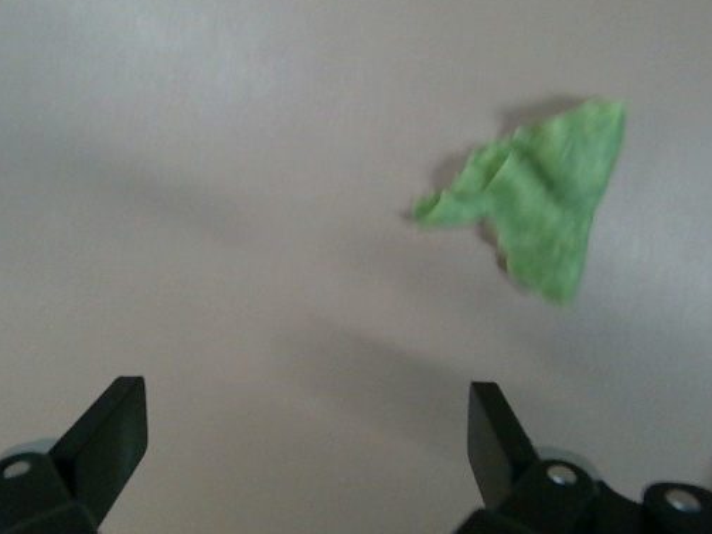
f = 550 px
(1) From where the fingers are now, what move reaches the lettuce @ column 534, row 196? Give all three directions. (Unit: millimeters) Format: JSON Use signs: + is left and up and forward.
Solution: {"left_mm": -115, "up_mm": 52, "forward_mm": 143}
